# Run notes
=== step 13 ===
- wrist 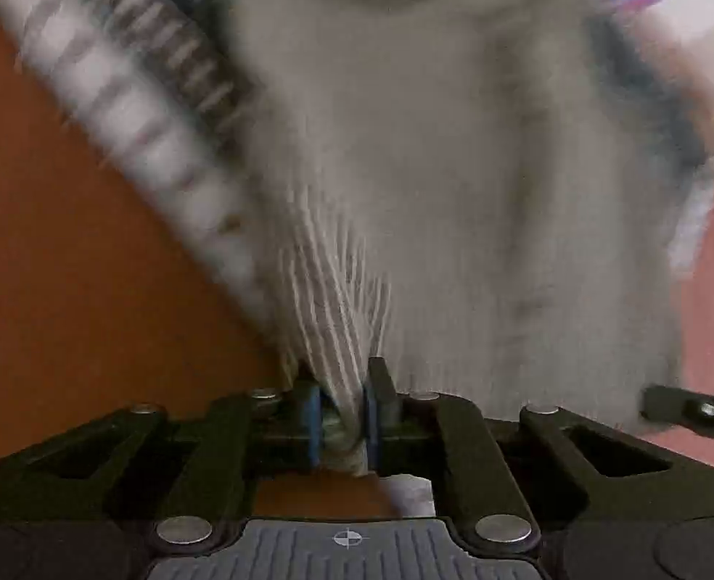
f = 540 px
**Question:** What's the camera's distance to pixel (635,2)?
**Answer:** 50.1 cm

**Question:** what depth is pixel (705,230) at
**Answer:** 55.5 cm

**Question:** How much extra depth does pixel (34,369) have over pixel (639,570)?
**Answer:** 8.9 cm

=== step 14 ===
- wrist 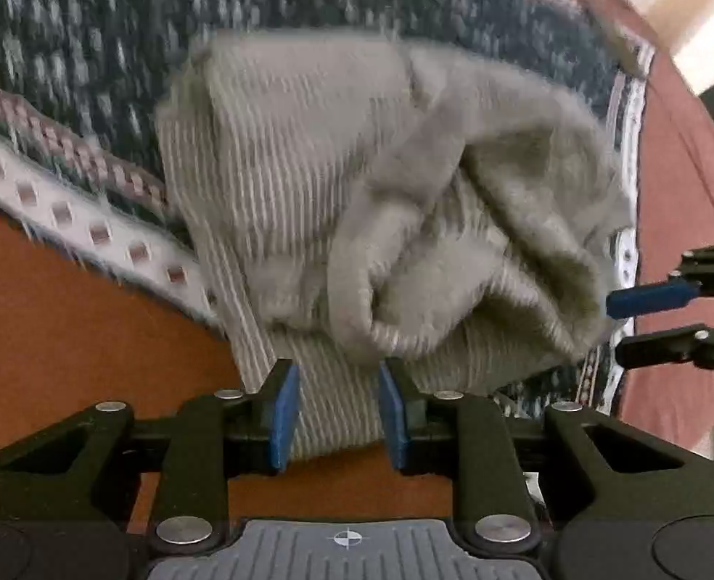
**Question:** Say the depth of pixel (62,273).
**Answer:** 20.9 cm

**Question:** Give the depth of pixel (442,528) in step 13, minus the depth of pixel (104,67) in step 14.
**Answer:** -18.8 cm

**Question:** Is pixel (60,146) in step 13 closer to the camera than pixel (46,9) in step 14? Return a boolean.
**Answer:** true

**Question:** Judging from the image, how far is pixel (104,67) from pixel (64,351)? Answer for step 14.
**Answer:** 15.7 cm

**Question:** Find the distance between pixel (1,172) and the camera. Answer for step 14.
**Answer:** 20.7 cm

